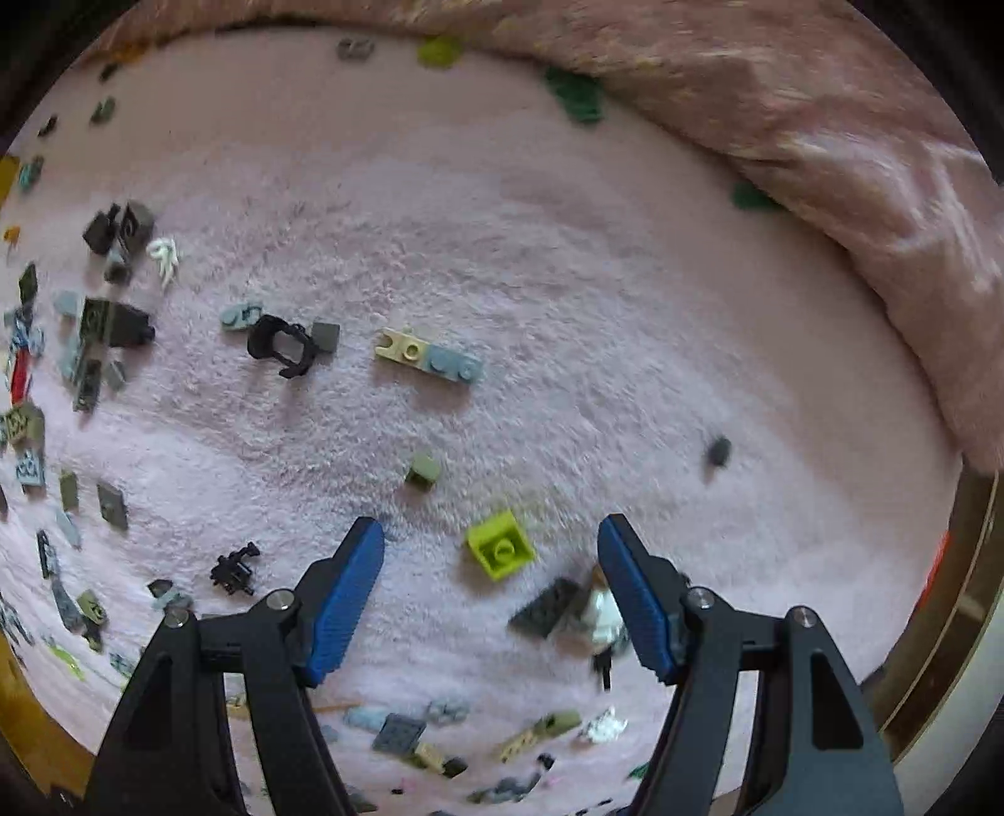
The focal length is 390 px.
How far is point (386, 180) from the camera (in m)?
0.094
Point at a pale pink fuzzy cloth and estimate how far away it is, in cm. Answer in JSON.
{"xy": [565, 282], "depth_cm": 10.8}
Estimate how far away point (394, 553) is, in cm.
11.1
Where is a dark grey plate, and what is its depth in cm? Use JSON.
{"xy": [544, 606], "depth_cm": 12.3}
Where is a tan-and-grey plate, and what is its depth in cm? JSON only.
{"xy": [430, 354], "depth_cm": 10.3}
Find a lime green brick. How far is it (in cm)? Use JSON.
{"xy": [501, 545], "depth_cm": 11.4}
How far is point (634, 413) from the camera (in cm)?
11.9
